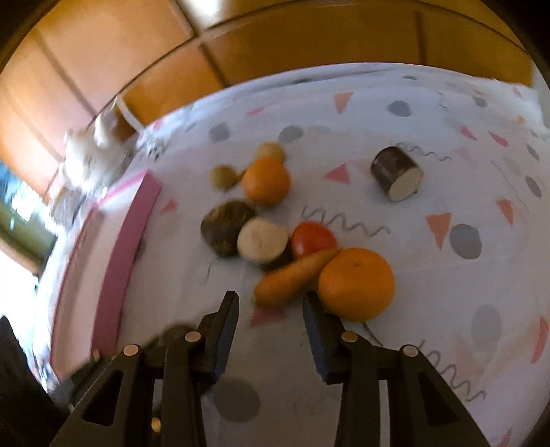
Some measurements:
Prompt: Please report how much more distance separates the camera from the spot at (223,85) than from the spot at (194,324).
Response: 18.6 centimeters

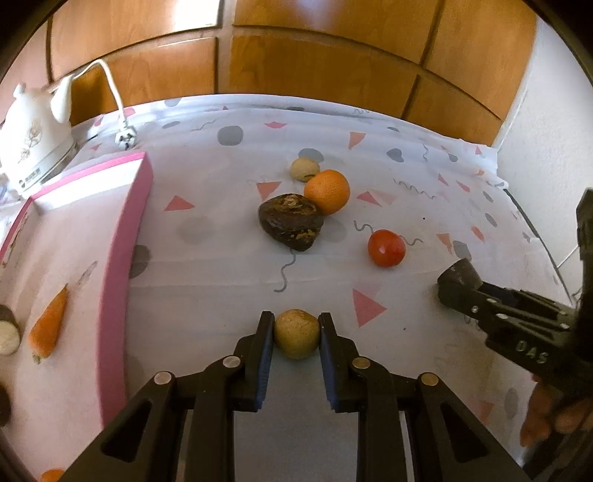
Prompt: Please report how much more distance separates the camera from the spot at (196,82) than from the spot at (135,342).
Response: 17.8 centimeters

